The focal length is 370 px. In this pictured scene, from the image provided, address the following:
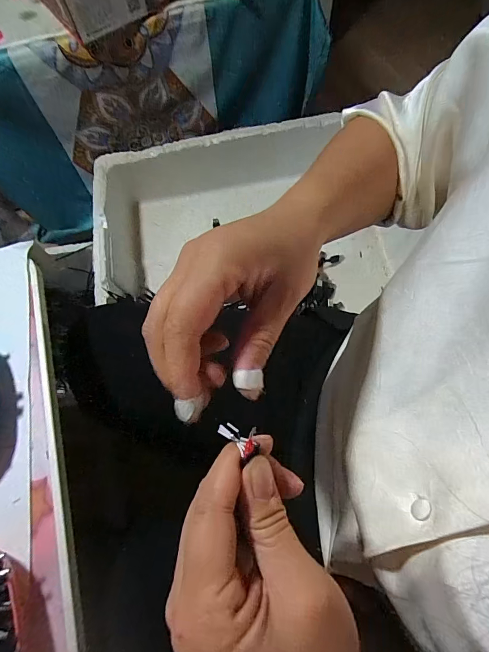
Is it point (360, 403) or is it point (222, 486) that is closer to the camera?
point (222, 486)

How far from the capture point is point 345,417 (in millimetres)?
306

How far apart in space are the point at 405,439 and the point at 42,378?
0.311 m

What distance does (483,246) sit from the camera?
0.681 ft

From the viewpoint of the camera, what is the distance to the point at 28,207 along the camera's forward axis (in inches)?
29.59

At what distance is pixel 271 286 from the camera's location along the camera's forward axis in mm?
201

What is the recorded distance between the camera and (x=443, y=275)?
0.225 meters

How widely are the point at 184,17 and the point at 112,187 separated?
325 millimetres

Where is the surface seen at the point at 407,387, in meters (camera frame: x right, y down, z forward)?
(0.098, 0.036, 0.231)

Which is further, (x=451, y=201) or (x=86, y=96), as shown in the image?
(x=86, y=96)

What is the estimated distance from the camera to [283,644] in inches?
5.98

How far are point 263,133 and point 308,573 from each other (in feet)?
2.317

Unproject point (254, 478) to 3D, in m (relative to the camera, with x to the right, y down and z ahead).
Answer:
(0.004, 0.068, 0.176)

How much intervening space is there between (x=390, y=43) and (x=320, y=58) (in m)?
0.453

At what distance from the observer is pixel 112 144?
0.722 m

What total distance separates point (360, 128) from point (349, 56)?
3.178ft

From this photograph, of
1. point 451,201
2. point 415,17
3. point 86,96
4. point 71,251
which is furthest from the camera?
point 415,17

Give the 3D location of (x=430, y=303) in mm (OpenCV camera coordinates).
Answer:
(113, -15, 230)

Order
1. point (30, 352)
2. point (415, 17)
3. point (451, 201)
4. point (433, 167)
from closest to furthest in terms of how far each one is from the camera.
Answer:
point (451, 201), point (433, 167), point (30, 352), point (415, 17)

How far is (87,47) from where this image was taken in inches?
21.73

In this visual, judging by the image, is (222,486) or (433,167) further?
(433,167)

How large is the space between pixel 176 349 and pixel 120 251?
66.7 cm

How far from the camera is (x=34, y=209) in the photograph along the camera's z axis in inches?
29.88
